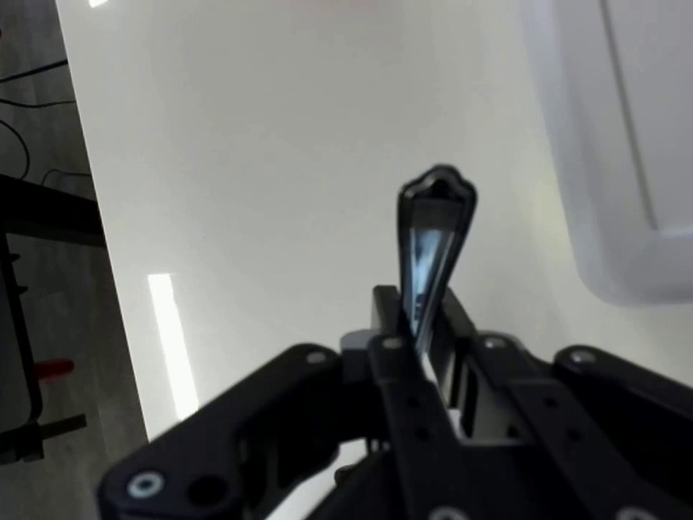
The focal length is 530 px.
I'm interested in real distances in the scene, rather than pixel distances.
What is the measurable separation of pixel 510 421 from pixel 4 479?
1617 millimetres

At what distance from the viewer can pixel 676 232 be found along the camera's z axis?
191 millimetres

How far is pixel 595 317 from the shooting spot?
0.305 metres

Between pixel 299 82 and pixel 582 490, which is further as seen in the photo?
pixel 299 82

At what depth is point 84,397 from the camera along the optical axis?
1.292m

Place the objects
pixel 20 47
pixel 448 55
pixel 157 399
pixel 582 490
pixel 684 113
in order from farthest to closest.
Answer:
1. pixel 20 47
2. pixel 157 399
3. pixel 448 55
4. pixel 684 113
5. pixel 582 490

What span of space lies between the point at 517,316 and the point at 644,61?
15.6 cm

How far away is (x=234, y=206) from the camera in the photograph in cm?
35.1

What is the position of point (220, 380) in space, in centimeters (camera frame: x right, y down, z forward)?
(-8.3, 7.9, 34.5)

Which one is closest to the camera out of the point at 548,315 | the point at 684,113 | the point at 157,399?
the point at 684,113

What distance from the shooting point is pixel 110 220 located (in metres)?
0.369

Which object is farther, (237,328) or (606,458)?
(237,328)

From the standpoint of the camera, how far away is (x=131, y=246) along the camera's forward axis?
365mm

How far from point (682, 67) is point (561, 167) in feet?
0.171

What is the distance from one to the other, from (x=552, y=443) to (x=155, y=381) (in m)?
0.315

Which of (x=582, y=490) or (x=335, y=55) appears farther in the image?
(x=335, y=55)

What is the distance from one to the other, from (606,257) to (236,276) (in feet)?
0.742

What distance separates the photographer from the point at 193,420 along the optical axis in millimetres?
98

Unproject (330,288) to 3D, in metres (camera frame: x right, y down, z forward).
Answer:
(-0.010, 0.018, 0.335)

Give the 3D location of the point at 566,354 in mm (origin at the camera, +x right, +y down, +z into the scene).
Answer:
(51, 22, 126)

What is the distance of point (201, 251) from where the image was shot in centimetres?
35.4

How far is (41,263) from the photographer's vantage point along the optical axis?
1.355 metres

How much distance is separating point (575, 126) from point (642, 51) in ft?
0.119
